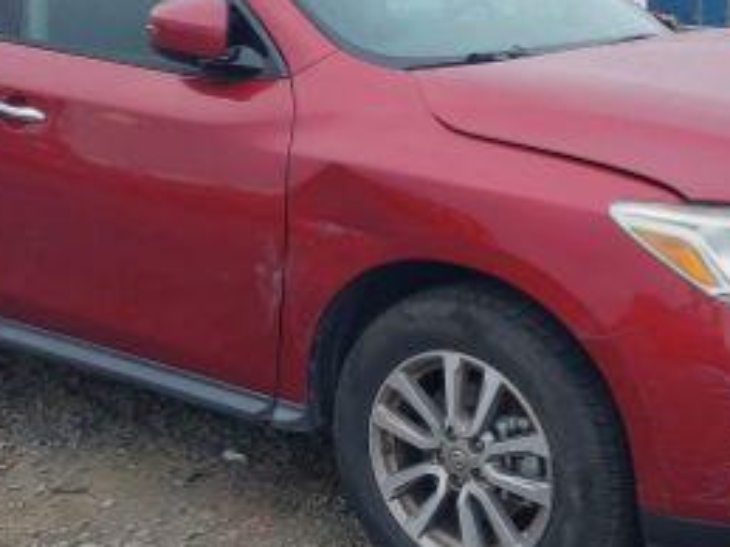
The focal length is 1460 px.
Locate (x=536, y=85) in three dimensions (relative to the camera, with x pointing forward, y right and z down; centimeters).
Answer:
(334, 39, -43)

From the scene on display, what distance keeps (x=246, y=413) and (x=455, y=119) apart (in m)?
0.97

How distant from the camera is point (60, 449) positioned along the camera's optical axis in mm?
4448

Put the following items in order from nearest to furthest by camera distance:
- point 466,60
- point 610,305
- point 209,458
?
point 610,305, point 466,60, point 209,458

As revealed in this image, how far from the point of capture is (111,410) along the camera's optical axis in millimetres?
4731

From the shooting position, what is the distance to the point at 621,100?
3.23m

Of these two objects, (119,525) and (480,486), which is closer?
(480,486)

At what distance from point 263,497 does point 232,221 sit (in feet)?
3.04

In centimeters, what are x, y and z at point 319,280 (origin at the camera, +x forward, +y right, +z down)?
(346, -11, 2)

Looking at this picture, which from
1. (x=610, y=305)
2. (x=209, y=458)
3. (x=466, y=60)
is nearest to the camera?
(x=610, y=305)

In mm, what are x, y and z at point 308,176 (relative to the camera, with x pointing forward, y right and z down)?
(3436, -133, -230)

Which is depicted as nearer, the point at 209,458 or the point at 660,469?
the point at 660,469

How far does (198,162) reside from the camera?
363 centimetres

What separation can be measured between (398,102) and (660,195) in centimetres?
70

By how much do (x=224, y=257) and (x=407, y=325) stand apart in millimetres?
565

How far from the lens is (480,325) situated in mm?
3196

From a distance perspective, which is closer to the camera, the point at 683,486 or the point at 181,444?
the point at 683,486

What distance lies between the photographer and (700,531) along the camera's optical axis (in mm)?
3029

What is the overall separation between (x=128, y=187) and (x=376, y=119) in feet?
2.50

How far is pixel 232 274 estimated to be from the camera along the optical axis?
364 centimetres

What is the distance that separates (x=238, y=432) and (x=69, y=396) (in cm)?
66

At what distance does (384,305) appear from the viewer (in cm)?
349

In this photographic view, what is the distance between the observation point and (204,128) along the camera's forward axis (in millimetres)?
3626
